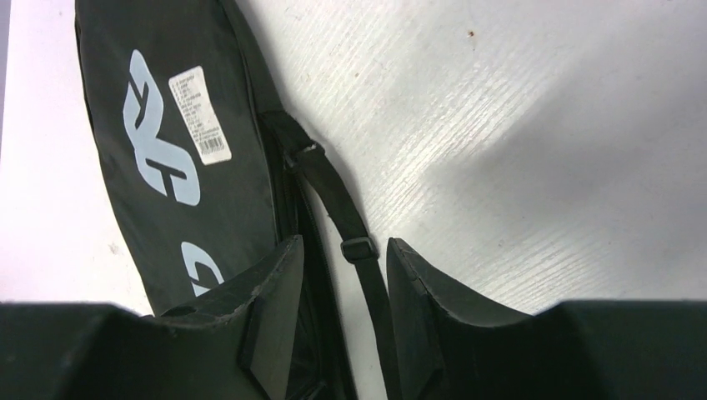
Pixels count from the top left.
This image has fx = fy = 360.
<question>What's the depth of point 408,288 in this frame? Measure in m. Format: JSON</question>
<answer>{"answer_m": 0.094}</answer>
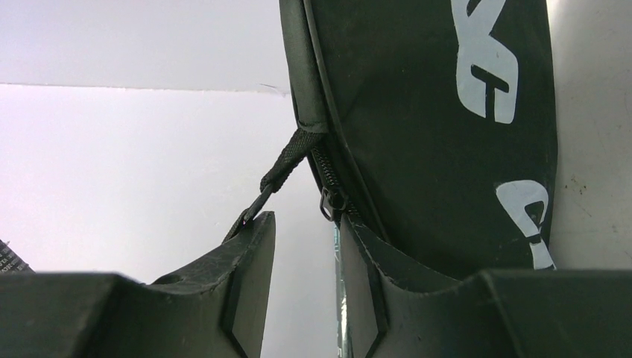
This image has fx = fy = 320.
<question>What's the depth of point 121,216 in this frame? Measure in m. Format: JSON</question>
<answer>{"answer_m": 0.645}</answer>
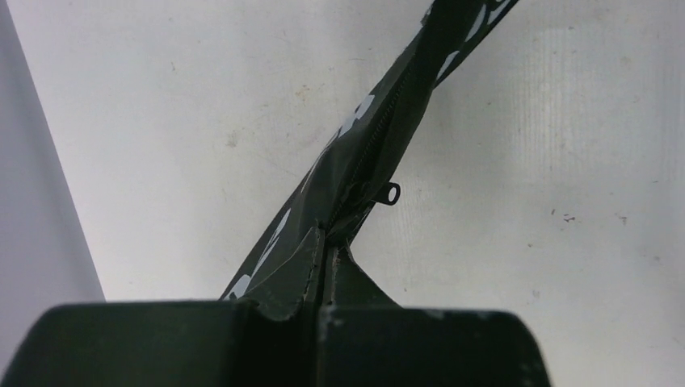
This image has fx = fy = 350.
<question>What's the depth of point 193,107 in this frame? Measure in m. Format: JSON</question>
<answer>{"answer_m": 0.389}</answer>
